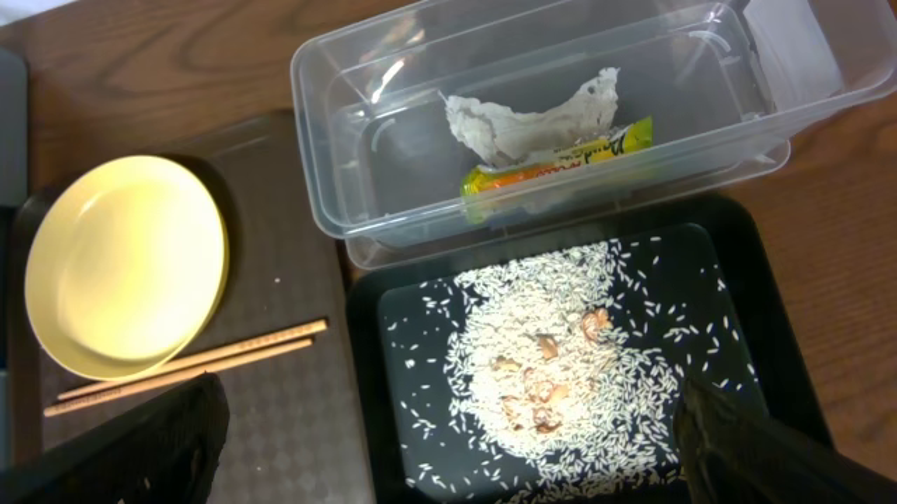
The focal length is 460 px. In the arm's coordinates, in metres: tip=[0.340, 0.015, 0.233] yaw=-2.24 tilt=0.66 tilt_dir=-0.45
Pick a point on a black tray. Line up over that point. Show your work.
Black tray: pixel (721, 221)
Spot straight below the gripper: (502, 368)
Gap right in the picture ≈ 0.151 m
Gap up in the picture ≈ 0.099 m
Picture right, in the arm's axes = (cos(yaw), sin(yaw)) = (cos(-2.24), sin(-2.24)) = (-0.620, -0.784)
Picture up, in the arm's axes = (-sin(yaw), cos(yaw)) = (0.784, -0.620)
Move = gap right * picture right + gap up * picture up = 0.151 * (-0.620, -0.784) + 0.099 * (0.784, -0.620) = (-0.016, -0.180) m
New position = tip + move = (0.340, 0.015) + (-0.016, -0.180) = (0.324, -0.165) m
Length of the move = sqrt((-0.016)^2 + (-0.180)^2) = 0.181 m
Already lined up (within 0.02 m)? 0.181 >= 0.02, so no
